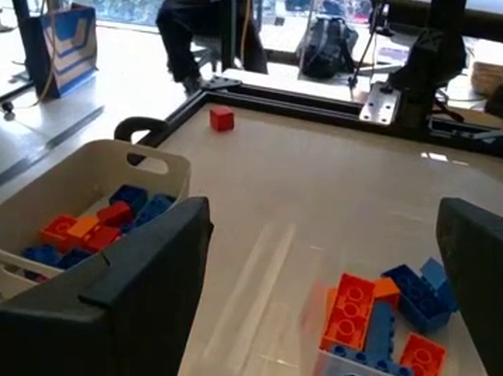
After flipping this image so top swaps with bottom, is the red block at <423, 354> on the left or right?
right
To spot the red block at <423, 354> near the end of an edge-to-edge sweep of the photo, should the sweep begin at the right or left edge?
left
